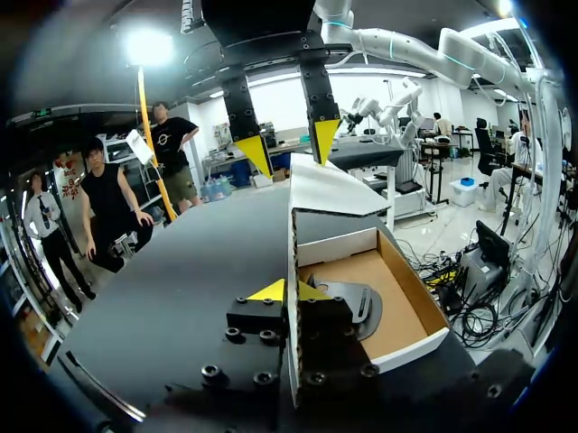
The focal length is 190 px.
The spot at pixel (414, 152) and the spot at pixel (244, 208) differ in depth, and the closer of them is the spot at pixel (244, 208).
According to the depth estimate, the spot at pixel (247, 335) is 2.7 in from the camera.
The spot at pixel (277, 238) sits 15.3 in from the camera.
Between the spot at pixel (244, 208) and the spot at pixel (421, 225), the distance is 68.2 in.
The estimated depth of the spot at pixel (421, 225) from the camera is 61.6 in.
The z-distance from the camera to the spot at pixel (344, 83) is 157.2 in.
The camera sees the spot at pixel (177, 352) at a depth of 6.2 in.
